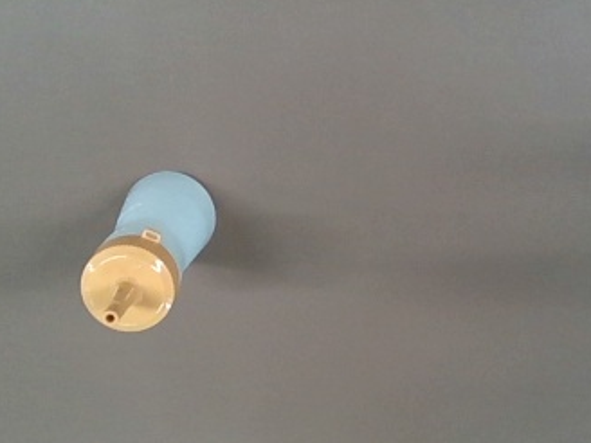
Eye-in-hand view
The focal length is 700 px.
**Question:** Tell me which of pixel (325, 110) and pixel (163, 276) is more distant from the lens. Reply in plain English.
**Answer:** Pixel (325, 110), I'd say.

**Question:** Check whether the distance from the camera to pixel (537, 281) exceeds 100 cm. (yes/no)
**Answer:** no

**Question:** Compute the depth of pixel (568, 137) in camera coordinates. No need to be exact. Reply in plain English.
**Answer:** Depth: 53 cm.

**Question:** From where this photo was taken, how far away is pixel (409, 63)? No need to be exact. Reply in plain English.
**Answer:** 51 cm from the camera.

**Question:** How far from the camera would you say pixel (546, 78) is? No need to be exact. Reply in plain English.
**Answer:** About 52 cm.

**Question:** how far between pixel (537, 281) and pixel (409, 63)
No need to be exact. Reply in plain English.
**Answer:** Around 21 cm, point to point.

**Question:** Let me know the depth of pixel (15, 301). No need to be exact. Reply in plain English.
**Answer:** I'd estimate 57 cm.

